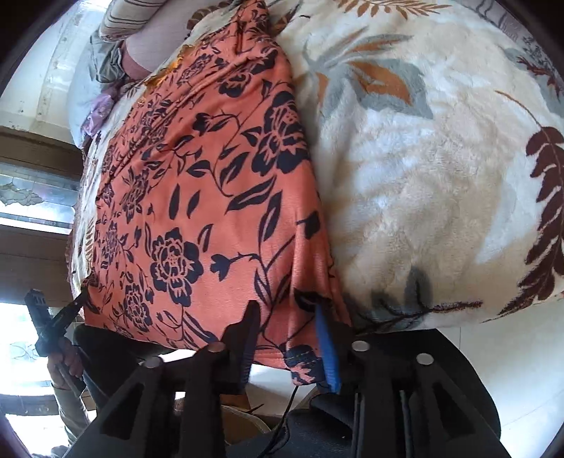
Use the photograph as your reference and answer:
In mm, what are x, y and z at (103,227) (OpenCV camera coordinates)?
(-349, -41, 304)

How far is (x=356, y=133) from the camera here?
106mm

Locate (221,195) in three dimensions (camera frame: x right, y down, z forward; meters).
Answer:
(-0.048, -0.039, 0.152)

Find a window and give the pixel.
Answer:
[35, 197]

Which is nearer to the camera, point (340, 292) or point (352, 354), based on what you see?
point (352, 354)

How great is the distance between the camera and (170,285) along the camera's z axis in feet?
0.588

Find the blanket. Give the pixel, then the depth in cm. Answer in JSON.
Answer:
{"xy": [440, 158], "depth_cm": 8.3}

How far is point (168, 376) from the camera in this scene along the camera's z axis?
62mm

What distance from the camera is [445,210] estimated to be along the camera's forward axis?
0.084 metres

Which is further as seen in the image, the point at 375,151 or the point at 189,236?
the point at 189,236

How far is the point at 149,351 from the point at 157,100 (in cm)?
55.6

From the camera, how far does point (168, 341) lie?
21.4 centimetres

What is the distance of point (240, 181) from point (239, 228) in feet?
0.110

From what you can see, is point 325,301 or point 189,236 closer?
point 325,301

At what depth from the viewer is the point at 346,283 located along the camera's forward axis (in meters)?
0.114

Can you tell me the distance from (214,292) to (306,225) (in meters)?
0.090

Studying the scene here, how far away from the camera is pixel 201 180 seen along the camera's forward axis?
6.54 inches

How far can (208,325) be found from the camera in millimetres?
164

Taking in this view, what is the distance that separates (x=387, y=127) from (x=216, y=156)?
0.429 feet
